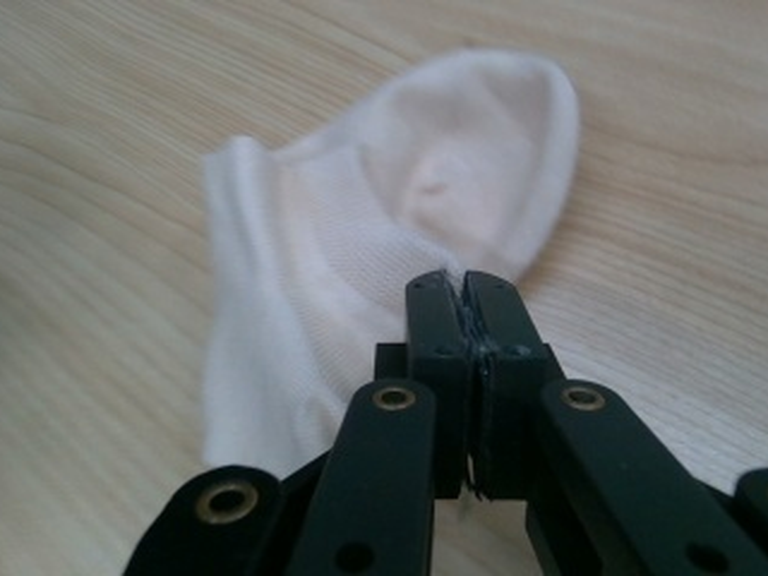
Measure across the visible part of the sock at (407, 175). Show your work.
Actual span ≈ 11.9 cm
Opposite edges: (210, 353), (538, 58)
Span in pixels = √((538 - 210)² + (353 - 58)²) = 441 px
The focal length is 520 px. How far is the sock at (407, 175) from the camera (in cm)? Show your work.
Depth = focal length × actual span / span in pixels = 520 × 11.9 / 441 = 14.0 cm
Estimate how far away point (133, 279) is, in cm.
15.8
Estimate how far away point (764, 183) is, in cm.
12.5
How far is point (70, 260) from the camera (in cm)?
16.8
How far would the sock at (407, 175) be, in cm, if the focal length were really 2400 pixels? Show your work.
Depth = focal length × actual span / span in pixels = 2400 × 11.9 / 441 = 64.8 cm
